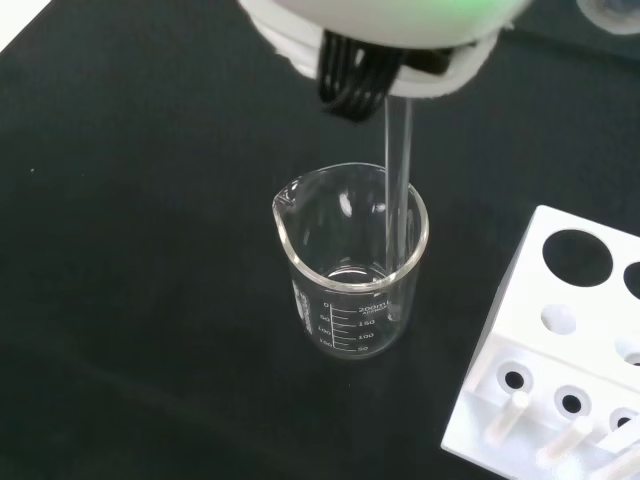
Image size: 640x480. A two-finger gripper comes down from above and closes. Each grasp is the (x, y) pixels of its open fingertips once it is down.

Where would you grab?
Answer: [[258, 255], [440, 253]]

